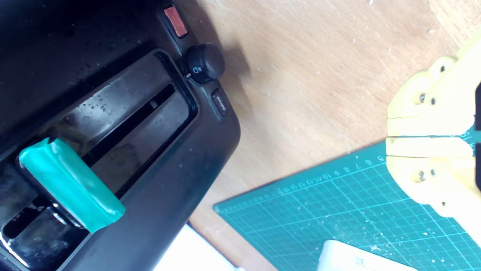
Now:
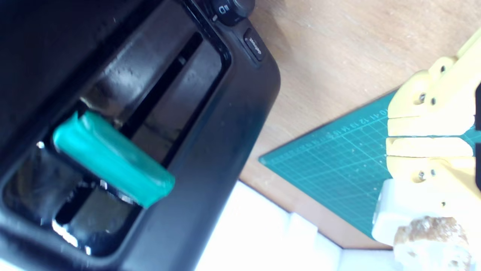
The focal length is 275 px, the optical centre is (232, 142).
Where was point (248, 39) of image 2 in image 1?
[215, 96]
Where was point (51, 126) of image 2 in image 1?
[20, 146]
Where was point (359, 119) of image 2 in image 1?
[305, 179]
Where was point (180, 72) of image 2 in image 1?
[150, 115]
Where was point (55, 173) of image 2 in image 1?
[13, 187]
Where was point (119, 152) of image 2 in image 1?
[77, 177]
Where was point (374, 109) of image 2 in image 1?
[318, 172]
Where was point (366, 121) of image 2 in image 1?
[311, 182]
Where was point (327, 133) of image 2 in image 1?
[277, 188]
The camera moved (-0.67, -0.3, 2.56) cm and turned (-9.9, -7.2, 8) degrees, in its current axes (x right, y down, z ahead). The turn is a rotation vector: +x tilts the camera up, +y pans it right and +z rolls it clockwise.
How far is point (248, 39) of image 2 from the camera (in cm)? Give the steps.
In image 1: (215, 96)
Lens distortion: small
Without the rotation = (215, 96) rotated by (9.9, 7.2, -8) degrees = (240, 46)
Parallax in x = 240 - 248 = -8 px, too small to triangulate
Depth by eye ≈ 25.5 cm
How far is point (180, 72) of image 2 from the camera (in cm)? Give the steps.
In image 1: (150, 115)
Lens distortion: small
Without the rotation = (150, 115) rotated by (9.9, 7.2, -8) degrees = (178, 77)
Parallax in y = 77 - 72 = 5 px, too small to triangulate
Depth by eye ≈ 20.5 cm
